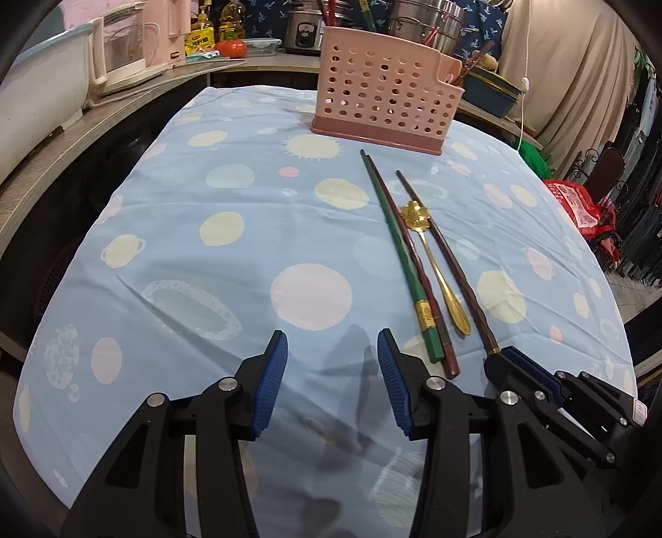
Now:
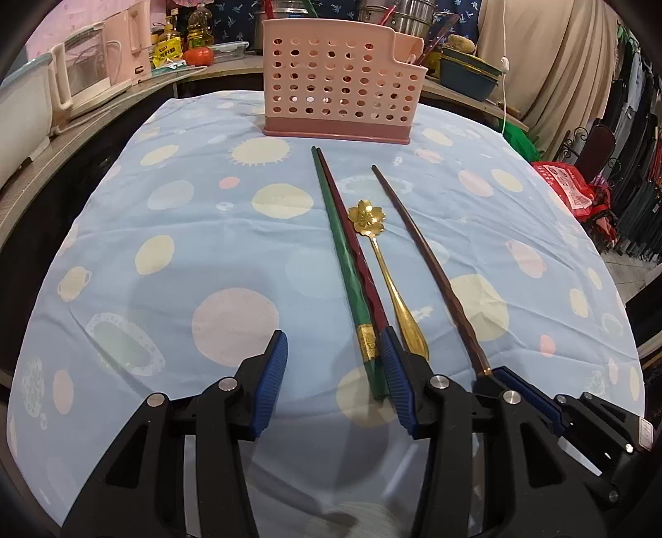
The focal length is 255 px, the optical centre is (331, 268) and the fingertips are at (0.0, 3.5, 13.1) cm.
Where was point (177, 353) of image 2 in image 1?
[256, 318]
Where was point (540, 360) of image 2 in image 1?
[550, 345]
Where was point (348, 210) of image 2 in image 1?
[399, 208]
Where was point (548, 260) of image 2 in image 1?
[557, 267]
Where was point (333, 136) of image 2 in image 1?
[376, 141]
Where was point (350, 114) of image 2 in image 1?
[393, 123]
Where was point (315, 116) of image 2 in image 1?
[362, 121]
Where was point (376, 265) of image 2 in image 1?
[425, 255]
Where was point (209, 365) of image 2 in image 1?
[291, 330]
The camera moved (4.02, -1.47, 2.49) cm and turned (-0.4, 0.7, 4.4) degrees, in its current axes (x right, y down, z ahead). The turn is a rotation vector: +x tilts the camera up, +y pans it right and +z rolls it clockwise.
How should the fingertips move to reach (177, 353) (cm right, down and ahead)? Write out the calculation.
Same point in image 1: (256, 318)
Lens distortion: too large to triangulate
Depth by eye ≈ 11.3 cm
Right of the camera ≈ -8.2 cm
Down from the camera ≈ 4.5 cm
From the fingertips = (right, down, depth) - fingertips = (-8.2, 4.5, 11.3) - (0.0, 3.5, 13.1) = (-8.2, 1.0, -1.8) cm
Between the fingers? no
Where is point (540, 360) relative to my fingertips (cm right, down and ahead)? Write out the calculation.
Same point in image 1: (550, 345)
Lens distortion: too large to triangulate
Depth by eye ≈ 12.5 cm
Right of the camera ≈ 14.7 cm
Down from the camera ≈ 6.5 cm
From the fingertips = (right, down, depth) - fingertips = (14.7, 6.5, 12.5) - (0.0, 3.5, 13.1) = (14.7, 3.0, -0.6) cm
Between the fingers? no
